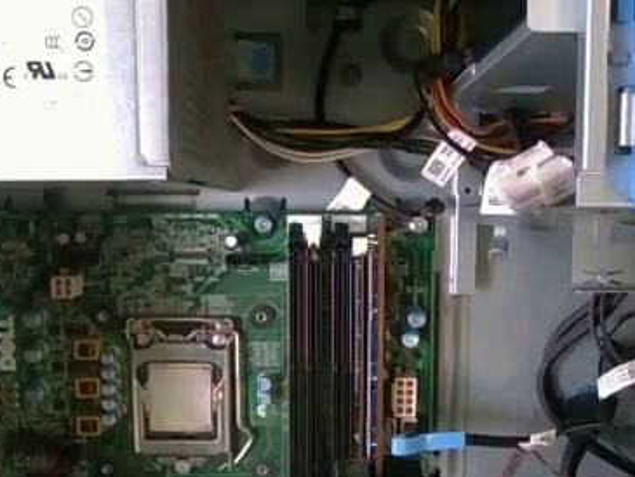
| further back: the spot at pixel <548, 281> or the spot at pixel <155, 49> | The spot at pixel <548, 281>. |
| distance camera to the spot at pixel <373, 187> | 33.3 cm. |
| lens-to-spot at pixel <387, 161> distance | 33.3 cm. |
| more remote of the spot at pixel <543, 180> and the spot at pixel <119, 209> | The spot at pixel <119, 209>. |
| the spot at pixel <423, 223> distance from viewpoint | 32.3 cm. |
